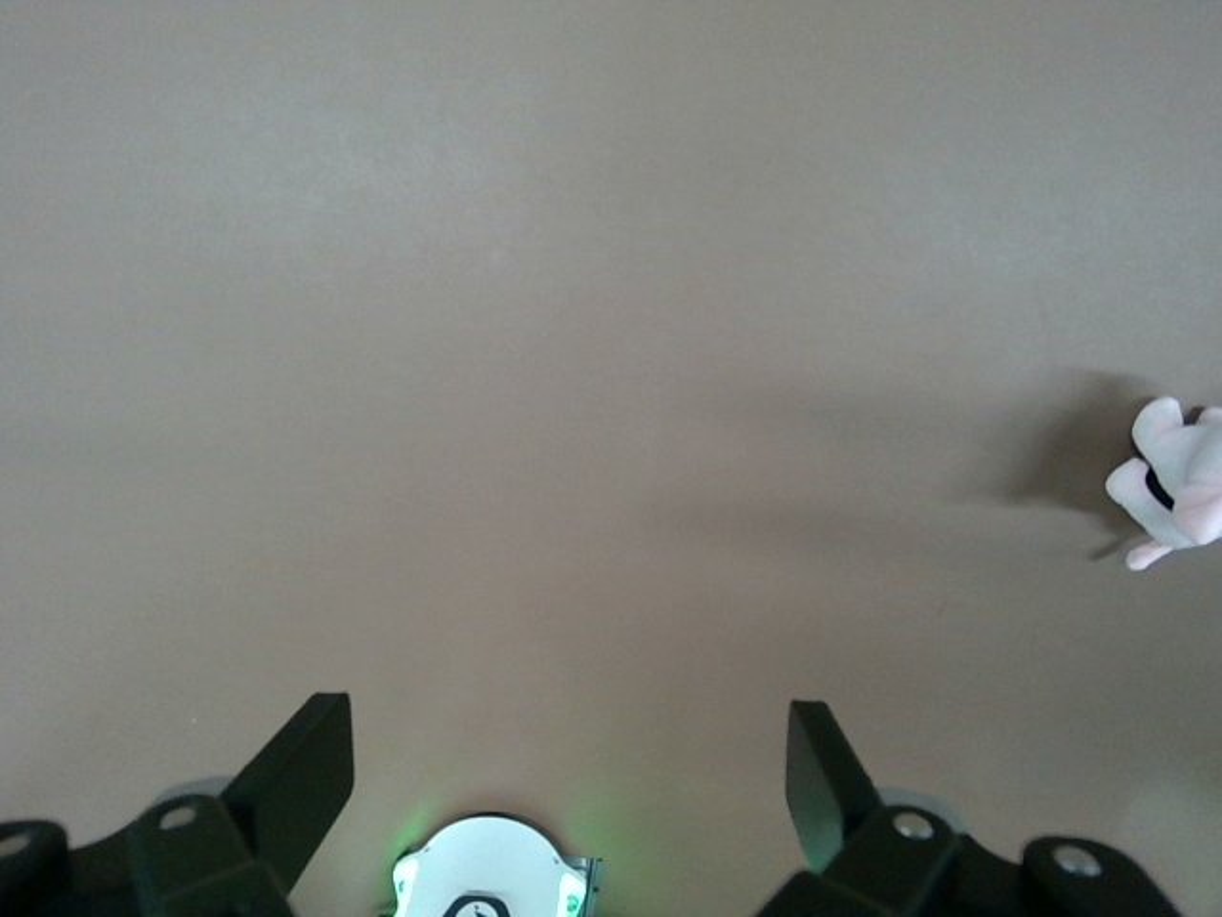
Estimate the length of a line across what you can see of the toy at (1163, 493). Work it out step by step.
Actual span ~ 12.5 cm
Edge pixels: (1163, 398), (1163, 554)
Span in pixels = 554 - 398 = 156 px
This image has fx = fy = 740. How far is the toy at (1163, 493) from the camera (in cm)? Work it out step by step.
Distance from the camera = focal length * actual span / span in pixels = 740 * 12.5 / 156 = 59.3 cm
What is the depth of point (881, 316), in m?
0.57
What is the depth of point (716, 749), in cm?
67.2
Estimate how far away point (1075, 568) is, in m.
0.63
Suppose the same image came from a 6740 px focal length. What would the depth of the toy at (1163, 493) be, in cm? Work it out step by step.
Distance from the camera = focal length * actual span / span in pixels = 6740 * 12.5 / 156 = 540.1 cm
